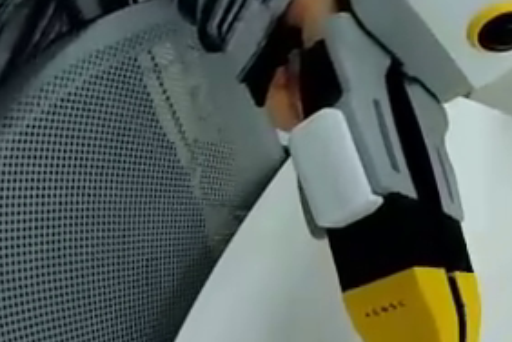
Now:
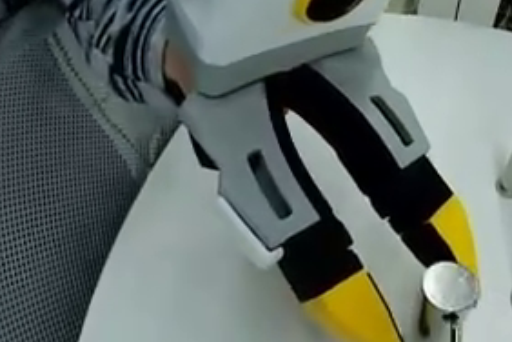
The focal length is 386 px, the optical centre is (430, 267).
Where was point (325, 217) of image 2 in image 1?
moved
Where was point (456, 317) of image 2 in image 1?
out of view
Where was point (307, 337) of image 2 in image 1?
out of view
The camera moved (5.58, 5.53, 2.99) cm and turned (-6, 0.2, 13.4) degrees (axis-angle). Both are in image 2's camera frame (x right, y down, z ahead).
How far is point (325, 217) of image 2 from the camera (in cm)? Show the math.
Same point in image 1: it moved, so can't triangulate
Depth ≈ 13.0 cm
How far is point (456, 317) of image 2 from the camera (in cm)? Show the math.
Same point in image 1: out of view, so can't triangulate
Depth ≈ 13.1 cm
